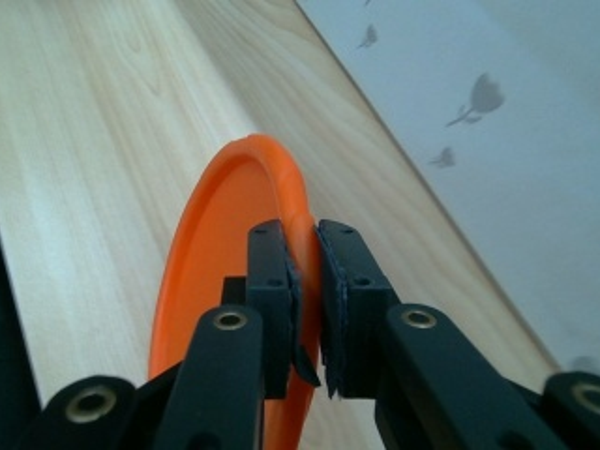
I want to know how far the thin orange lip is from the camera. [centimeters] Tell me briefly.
Roughly 10.3 centimeters from the viewpoint.
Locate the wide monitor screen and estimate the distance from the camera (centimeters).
The camera can't see the wide monitor screen from here.
